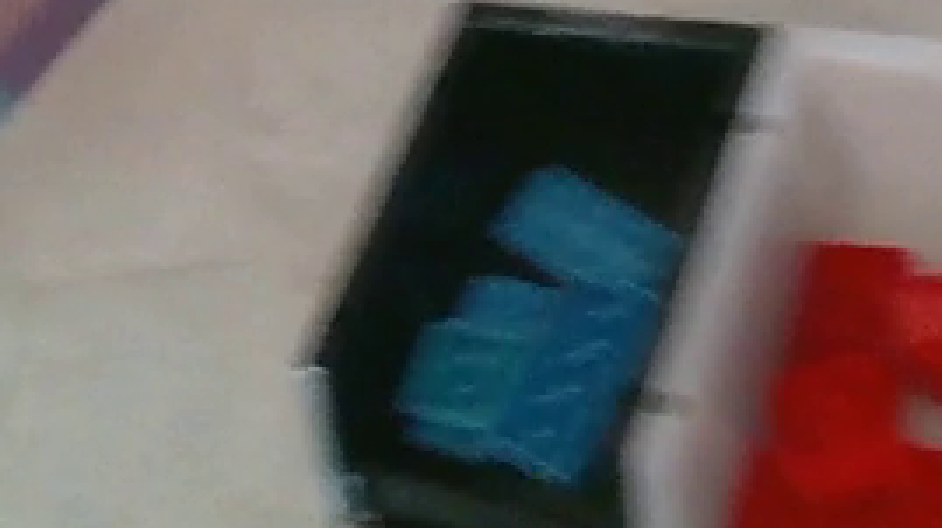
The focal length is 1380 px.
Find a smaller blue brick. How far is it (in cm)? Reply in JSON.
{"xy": [562, 222], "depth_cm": 49.5}
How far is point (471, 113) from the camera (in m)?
0.486
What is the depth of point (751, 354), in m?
0.408
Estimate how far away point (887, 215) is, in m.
0.459
